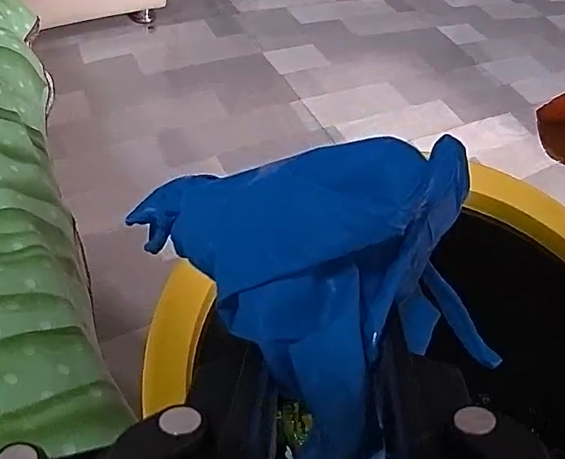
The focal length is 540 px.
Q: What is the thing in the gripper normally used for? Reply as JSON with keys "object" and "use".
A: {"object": "crumpled blue disposable glove", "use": "covering the hand to keep it clean and protected"}
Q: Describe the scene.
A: A black gripper holds up a crumpled, thin blue item that looks like a disposable glove. Behind it is a round black surface with a yellow rim, standing on a floor patterned in grey blocks. Green padded fabric with pale dots runs along the left, and part of an orange-red object shows at the right edge.
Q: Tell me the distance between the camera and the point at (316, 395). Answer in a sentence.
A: The point at (316, 395) appears at a camera distance of 0.100 meters.
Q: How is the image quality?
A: Fairly clear, slightly soft
